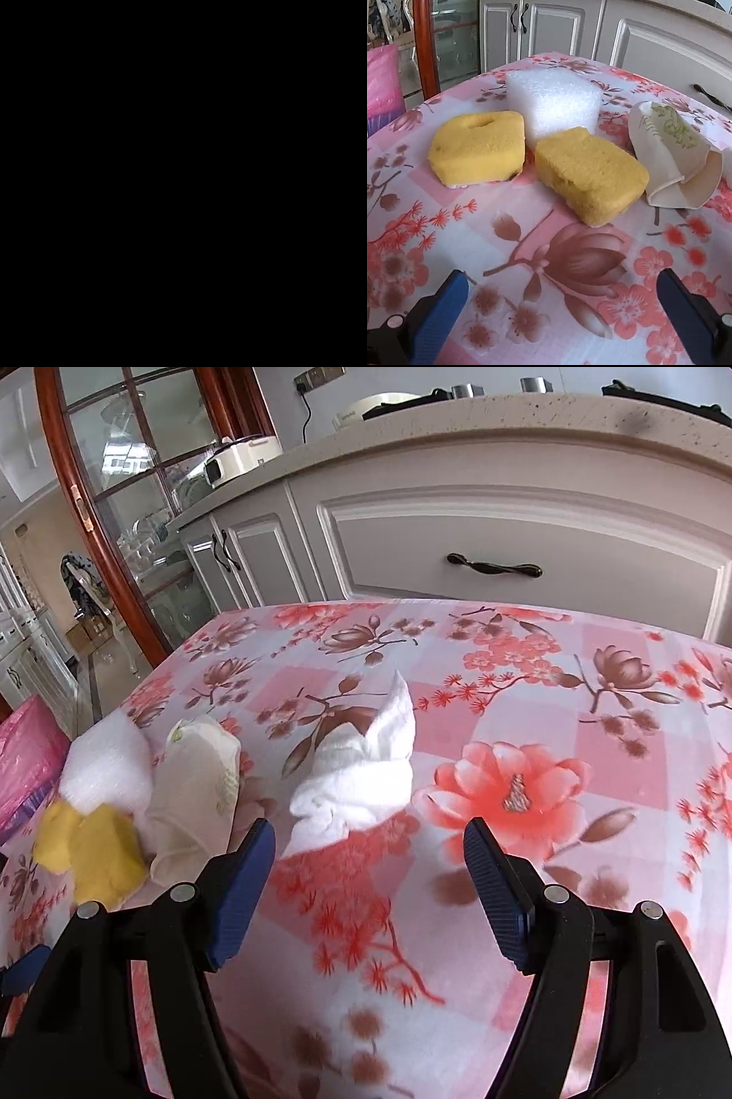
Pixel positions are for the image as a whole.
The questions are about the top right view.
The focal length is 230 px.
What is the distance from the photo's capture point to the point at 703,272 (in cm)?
12.1

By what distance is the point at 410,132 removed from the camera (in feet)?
0.69

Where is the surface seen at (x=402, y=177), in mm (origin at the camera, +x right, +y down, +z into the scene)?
(-120, -7, 164)

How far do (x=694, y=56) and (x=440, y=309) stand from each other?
0.60 m

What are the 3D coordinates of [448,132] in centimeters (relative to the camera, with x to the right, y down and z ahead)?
(-7.2, -3.7, 15.5)

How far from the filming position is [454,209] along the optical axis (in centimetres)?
14.6

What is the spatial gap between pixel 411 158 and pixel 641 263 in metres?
0.20

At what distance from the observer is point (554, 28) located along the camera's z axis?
0.67 meters

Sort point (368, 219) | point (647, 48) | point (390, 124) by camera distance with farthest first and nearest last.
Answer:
point (647, 48)
point (390, 124)
point (368, 219)

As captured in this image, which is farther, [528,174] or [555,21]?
[555,21]

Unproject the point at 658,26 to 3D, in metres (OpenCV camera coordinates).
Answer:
(0.252, -0.386, 0.427)

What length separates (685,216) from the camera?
0.15 m

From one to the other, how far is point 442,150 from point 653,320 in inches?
6.49

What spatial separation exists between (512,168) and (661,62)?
527 millimetres

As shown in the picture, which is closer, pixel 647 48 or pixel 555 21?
pixel 647 48

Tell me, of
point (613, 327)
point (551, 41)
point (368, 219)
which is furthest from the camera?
point (551, 41)

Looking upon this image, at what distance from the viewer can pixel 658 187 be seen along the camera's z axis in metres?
0.15

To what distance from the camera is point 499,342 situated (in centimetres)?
9.2

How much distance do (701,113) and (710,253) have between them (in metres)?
0.27

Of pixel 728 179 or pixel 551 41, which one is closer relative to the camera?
pixel 728 179

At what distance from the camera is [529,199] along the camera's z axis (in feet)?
0.51

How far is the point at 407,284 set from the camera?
0.11 meters

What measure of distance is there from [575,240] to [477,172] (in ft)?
0.25
